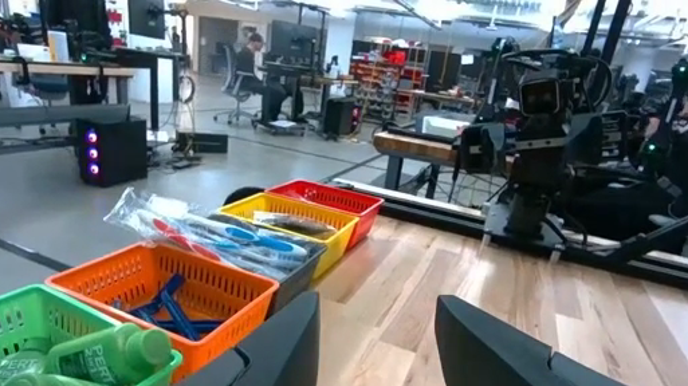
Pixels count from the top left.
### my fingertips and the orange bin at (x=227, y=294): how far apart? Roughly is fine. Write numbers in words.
three hundred seventeen millimetres

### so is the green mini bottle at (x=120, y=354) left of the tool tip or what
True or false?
true

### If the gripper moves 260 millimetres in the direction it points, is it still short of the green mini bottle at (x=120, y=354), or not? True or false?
false

